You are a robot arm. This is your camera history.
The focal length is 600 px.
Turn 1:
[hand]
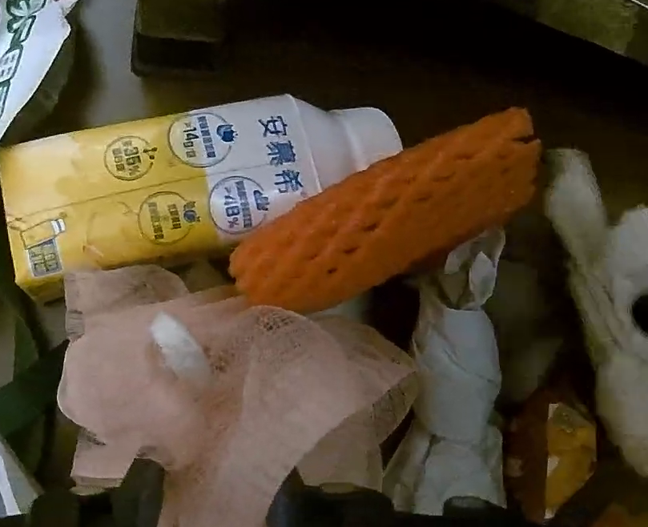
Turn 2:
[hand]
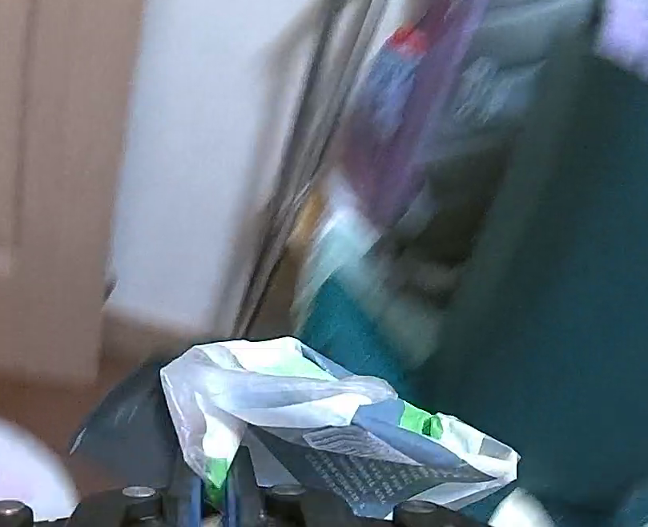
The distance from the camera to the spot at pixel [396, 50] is 0.607 m.
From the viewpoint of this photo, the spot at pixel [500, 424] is 0.392 m away.
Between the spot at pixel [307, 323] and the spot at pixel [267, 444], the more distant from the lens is the spot at pixel [307, 323].
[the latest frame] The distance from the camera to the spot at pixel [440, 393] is 0.429 m.
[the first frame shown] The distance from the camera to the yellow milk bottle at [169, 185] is 0.167 m.
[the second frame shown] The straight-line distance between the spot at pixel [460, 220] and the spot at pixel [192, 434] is 0.469 m.
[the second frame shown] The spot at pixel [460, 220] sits 0.562 m from the camera.
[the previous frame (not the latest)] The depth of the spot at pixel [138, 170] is 0.165 m.
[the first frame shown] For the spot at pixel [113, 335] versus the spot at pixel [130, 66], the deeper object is the spot at pixel [130, 66].
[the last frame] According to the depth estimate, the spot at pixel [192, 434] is 0.130 m from the camera.
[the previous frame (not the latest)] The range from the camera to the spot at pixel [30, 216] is 0.156 m.
